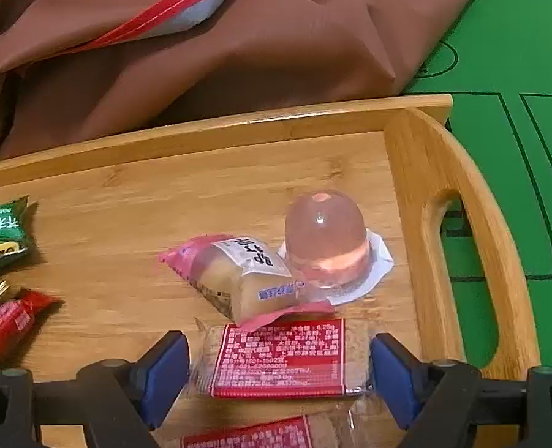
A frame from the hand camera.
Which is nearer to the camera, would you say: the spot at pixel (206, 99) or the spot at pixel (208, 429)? The spot at pixel (208, 429).
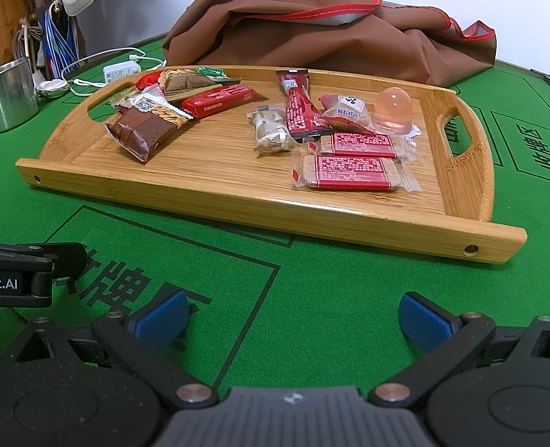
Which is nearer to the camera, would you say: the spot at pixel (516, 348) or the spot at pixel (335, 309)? The spot at pixel (516, 348).
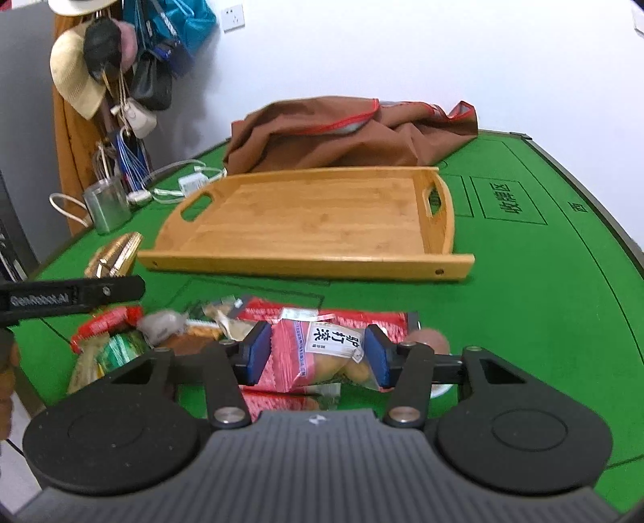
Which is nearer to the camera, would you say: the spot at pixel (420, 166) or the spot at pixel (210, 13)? The spot at pixel (420, 166).
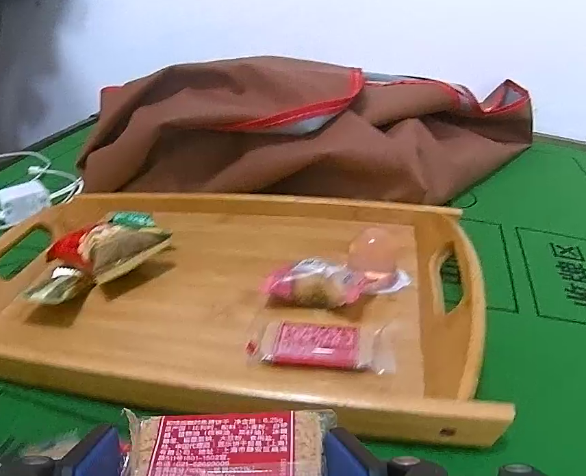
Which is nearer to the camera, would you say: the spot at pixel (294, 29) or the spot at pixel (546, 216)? The spot at pixel (546, 216).
